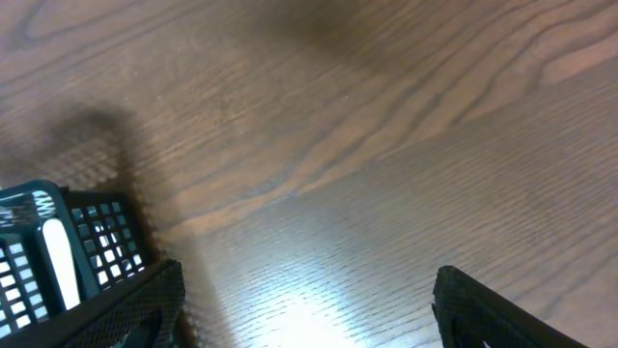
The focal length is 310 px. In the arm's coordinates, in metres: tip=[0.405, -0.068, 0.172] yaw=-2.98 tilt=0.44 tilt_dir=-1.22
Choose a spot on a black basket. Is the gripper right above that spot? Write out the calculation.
Black basket: at (87, 243)
Going straight down, the gripper lands at: (324, 212)
Error right in the picture ≈ -0.169 m
Error up in the picture ≈ -0.018 m
Picture right, in the arm's axes = (cos(yaw), sin(yaw)) = (cos(-2.98), sin(-2.98)) = (-0.987, -0.161)
Picture up, in the arm's axes = (-sin(yaw), cos(yaw)) = (0.161, -0.987)
Move = error right × picture right + error up × picture up = -0.169 × (-0.987, -0.161) + (-0.018) × (0.161, -0.987) = (0.164, 0.045) m
New position = tip + move = (0.405, -0.068) + (0.164, 0.045) = (0.569, -0.023) m
Length of the move = √(0.164² + 0.045²) = 0.170 m
Lined up (within 0.02 m)? 0.170 ≥ 0.02, so no
